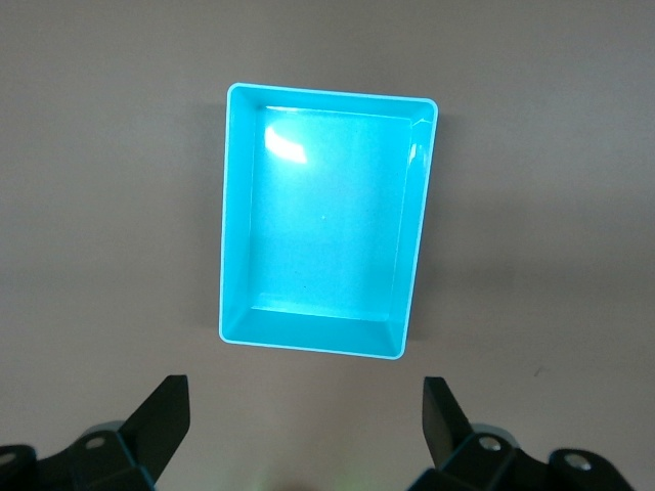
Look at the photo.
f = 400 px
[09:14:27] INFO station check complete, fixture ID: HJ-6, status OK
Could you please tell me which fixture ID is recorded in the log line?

HJ-6

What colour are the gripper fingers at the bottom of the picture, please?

Black

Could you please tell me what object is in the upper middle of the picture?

A plastic tray

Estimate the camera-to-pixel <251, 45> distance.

53.0 centimetres

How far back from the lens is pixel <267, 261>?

59.3 centimetres

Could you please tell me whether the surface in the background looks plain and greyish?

Yes, it does

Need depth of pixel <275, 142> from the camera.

55.6 centimetres

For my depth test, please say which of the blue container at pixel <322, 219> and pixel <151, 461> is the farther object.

the blue container at pixel <322, 219>

